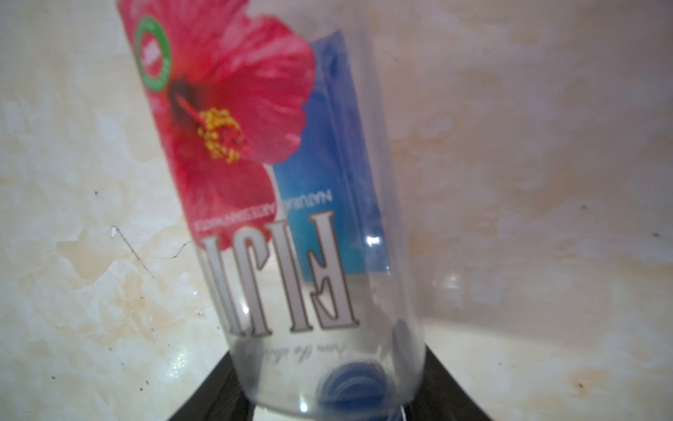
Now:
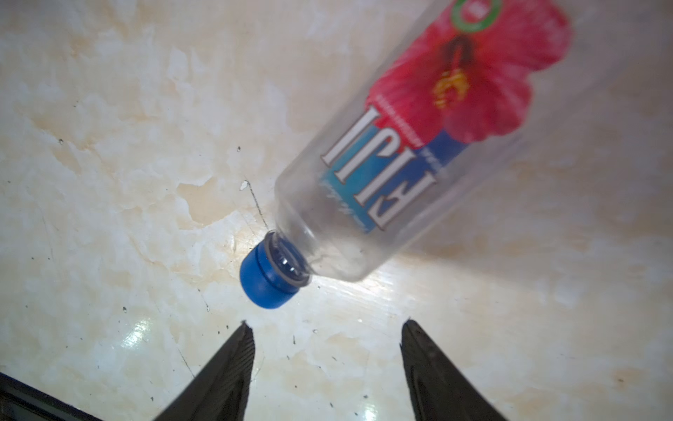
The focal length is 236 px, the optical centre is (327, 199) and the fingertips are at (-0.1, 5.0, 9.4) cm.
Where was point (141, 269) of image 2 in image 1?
[53, 336]
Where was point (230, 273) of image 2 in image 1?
[132, 326]
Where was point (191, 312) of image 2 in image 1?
[110, 372]
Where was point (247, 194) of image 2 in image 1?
[119, 241]
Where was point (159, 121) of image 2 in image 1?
[18, 181]
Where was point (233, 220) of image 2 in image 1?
[116, 271]
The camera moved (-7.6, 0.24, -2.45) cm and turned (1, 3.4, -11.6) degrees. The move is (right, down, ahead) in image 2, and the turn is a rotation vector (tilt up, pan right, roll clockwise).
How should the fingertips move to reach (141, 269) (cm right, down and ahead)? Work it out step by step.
Match in image 1: (53, 336)
Lens distortion: small
With the camera's turn undone = (53, 336) rotated by (-1, -3.4, 11.6) degrees = (-10, 288)
Parallax in x = -10 - 141 = -151 px
Pixels from centre = -10 - 327 = -337 px
Depth = (focal length * move right - pixels from centre * move ahead) / parallax = (236 * (-7.6) - (-337) * (-2.45)) / (-151) = (-1793.6 - 825.65) / (-151) = -2619.25 / (-151) = 17.3 cm
Right of the camera ~ -13.6 cm
Down from the camera ~ 4.8 cm
From the fingertips = (right, down, depth) - fingertips = (-13.6, 4.8, 17.3) - (-0.1, 5.0, 9.4) = (-13.5, -0.2, 7.9) cm
Would the fingertips close on that exact spot? no
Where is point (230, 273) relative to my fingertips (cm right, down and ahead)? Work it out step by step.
Match in image 1: (132, 326)
Lens distortion: small
With the camera's turn undone = (132, 326) rotated by (-1, -3.4, 11.6) degrees = (81, 293)
Parallax in x = 81 - 230 = -149 px
Pixels from centre = 81 - 327 = -246 px
Depth = (focal length * move right - pixels from centre * move ahead) / parallax = (236 * (-7.6) - (-246) * (-2.45)) / (-149) = (-1793.6 - 602.7) / (-149) = -2396.3 / (-149) = 16.1 cm
Right of the camera ~ -6.5 cm
Down from the camera ~ 4.7 cm
From the fingertips = (right, down, depth) - fingertips = (-6.5, 4.7, 16.1) - (-0.1, 5.0, 9.4) = (-6.4, -0.3, 6.7) cm
Would the fingertips close on that exact spot? no
